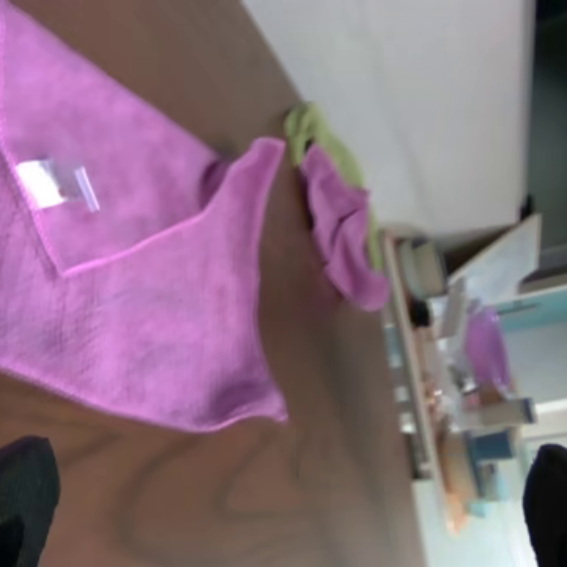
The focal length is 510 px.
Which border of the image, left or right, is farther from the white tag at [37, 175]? right
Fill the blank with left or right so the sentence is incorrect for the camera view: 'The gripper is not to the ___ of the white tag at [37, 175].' right
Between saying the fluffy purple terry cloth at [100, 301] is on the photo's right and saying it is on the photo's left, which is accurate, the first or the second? the second
